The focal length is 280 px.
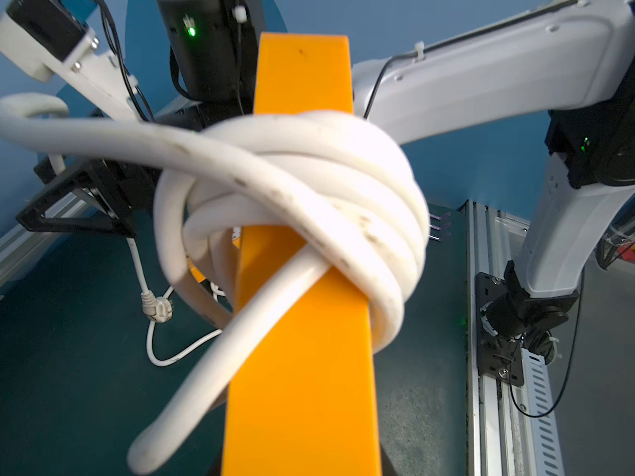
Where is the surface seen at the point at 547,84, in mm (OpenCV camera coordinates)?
(162, -102, 219)

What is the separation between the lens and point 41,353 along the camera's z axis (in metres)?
0.349

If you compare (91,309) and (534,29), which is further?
(91,309)

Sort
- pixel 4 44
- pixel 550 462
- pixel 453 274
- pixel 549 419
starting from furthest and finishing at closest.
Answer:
pixel 453 274 → pixel 549 419 → pixel 550 462 → pixel 4 44

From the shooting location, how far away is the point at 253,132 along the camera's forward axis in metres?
0.065

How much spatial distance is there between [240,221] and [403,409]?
43.7 cm

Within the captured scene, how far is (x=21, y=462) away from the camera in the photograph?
284 mm

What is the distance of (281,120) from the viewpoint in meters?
0.066

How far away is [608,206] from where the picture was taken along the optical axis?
0.289 m

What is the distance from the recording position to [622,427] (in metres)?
0.458

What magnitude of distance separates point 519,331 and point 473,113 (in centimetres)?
38.5

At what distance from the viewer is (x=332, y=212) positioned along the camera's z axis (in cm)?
6.2

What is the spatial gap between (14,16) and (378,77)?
0.225m

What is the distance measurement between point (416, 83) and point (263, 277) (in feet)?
0.678

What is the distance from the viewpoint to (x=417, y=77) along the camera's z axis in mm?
217

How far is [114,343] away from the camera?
37.4 cm

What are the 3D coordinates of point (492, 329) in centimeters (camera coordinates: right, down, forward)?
(29.4, 14.6, 49.2)

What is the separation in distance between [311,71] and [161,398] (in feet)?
1.350

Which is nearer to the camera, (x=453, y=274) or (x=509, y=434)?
(x=509, y=434)

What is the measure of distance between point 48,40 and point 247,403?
0.745 ft

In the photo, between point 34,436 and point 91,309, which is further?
point 91,309

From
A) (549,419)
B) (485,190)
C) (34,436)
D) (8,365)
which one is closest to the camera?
(34,436)

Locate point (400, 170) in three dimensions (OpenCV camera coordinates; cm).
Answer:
(2.1, -1.6, 7.4)
